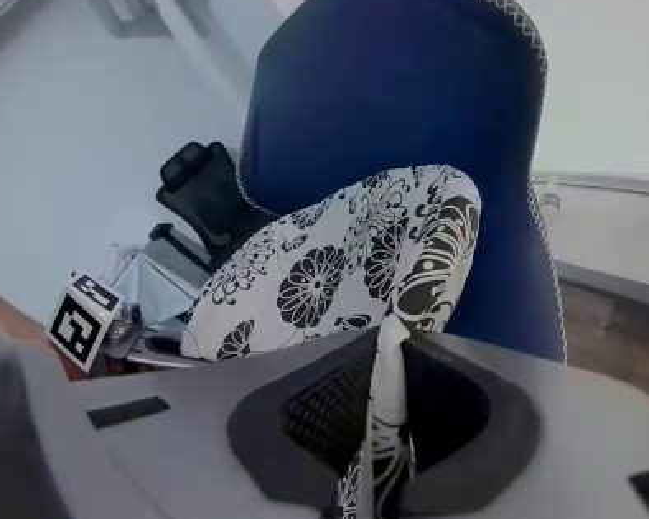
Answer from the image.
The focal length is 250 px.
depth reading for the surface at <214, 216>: 1.42 m
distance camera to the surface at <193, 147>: 1.37 m
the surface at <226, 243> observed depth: 1.43 m
